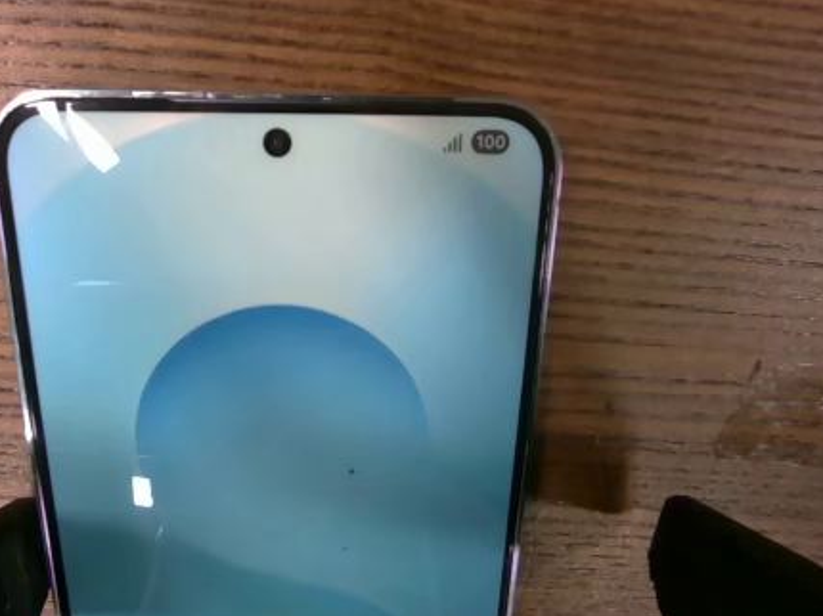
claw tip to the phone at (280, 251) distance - 4 centimetres
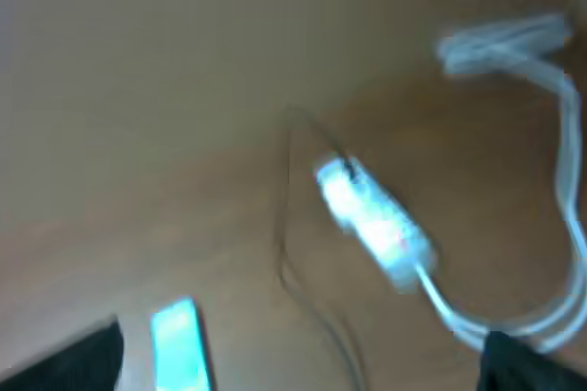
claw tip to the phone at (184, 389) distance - 44 centimetres
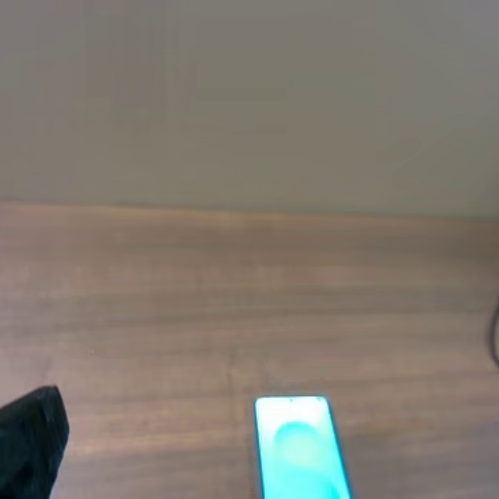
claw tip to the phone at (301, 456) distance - 31 centimetres
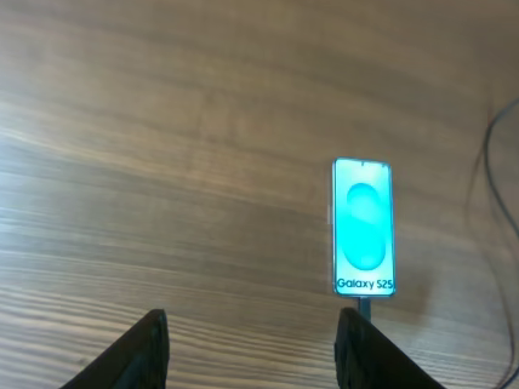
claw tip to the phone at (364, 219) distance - 35 centimetres
